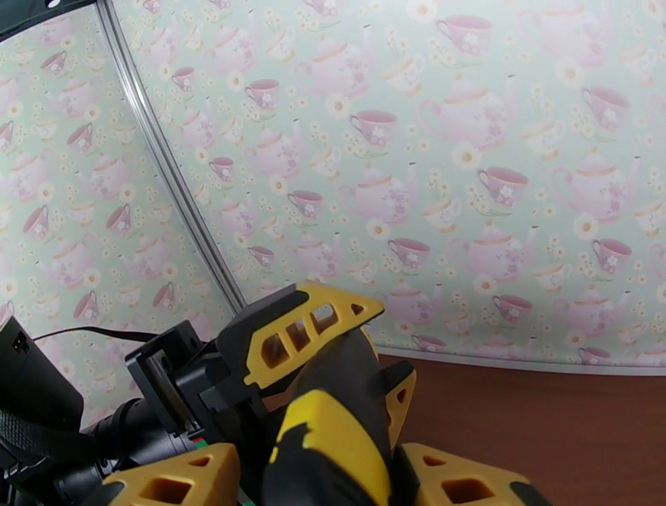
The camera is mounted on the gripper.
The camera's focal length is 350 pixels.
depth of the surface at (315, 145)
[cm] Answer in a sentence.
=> It's 51.5 cm away.
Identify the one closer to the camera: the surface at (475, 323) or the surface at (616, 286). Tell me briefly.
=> The surface at (616, 286).
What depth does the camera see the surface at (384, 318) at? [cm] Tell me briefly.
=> Maybe 65.6 cm.
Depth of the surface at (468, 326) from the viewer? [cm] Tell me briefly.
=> Maybe 55.9 cm.
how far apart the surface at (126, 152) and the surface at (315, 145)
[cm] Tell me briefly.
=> Just about 42.1 cm.
